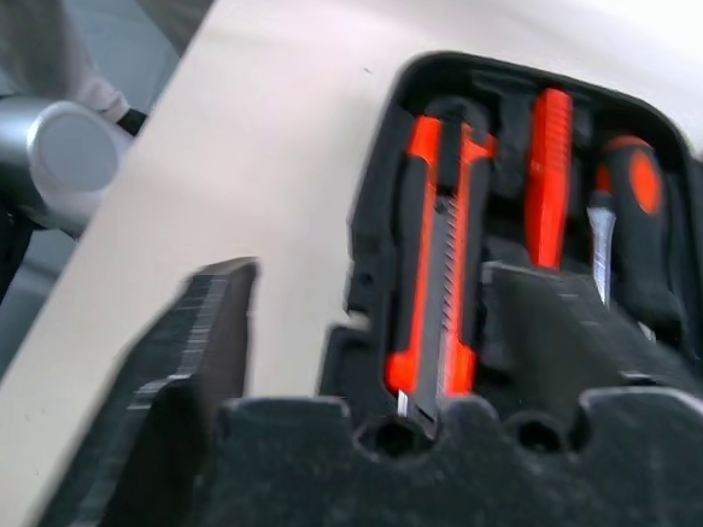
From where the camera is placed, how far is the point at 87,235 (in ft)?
0.604

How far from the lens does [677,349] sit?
0.178 m

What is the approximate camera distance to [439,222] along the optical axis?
18.5 centimetres

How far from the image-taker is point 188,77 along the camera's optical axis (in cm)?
22.1

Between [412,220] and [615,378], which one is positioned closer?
[615,378]

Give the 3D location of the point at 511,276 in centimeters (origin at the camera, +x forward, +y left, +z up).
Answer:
(9.9, -3.3, -0.3)

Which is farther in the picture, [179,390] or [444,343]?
[444,343]

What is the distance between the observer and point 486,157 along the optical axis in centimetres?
20.3

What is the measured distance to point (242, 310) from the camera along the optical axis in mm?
91

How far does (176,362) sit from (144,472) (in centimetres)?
1.4

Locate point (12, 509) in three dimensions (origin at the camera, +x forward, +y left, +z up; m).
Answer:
(0.146, 0.106, -0.077)

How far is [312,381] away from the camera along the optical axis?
6.95 inches

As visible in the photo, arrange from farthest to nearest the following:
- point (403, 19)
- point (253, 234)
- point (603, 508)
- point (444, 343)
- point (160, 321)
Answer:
point (403, 19)
point (253, 234)
point (444, 343)
point (160, 321)
point (603, 508)

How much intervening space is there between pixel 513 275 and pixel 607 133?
16.2 cm

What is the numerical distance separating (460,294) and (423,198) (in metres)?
0.041

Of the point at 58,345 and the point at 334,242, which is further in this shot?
the point at 334,242

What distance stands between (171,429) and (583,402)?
2.17 inches

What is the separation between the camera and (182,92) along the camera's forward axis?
0.217 meters

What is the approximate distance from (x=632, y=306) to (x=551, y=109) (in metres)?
0.090

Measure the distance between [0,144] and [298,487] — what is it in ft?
1.163

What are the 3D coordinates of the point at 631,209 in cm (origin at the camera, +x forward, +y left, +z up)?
(19.5, -11.4, 2.2)

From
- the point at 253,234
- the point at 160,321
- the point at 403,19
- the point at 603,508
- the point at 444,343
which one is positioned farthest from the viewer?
the point at 403,19

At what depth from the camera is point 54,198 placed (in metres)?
0.322
